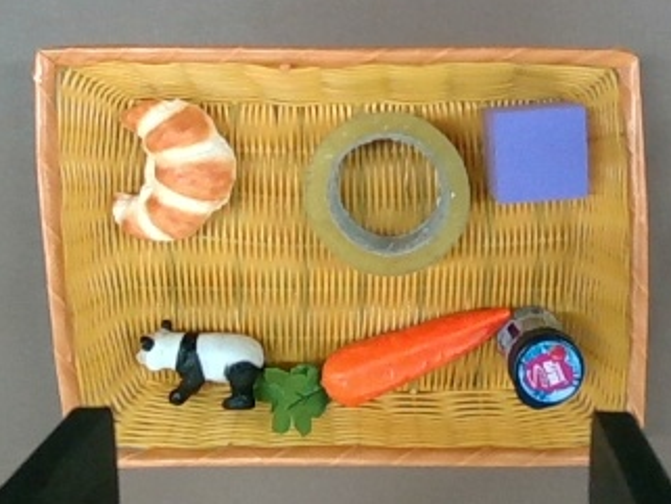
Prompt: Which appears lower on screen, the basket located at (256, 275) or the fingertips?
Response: the fingertips

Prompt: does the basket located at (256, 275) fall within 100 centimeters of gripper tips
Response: yes

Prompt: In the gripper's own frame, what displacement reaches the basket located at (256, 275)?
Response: 9.9 centimeters left, 6.5 centimeters down and 42.9 centimeters forward

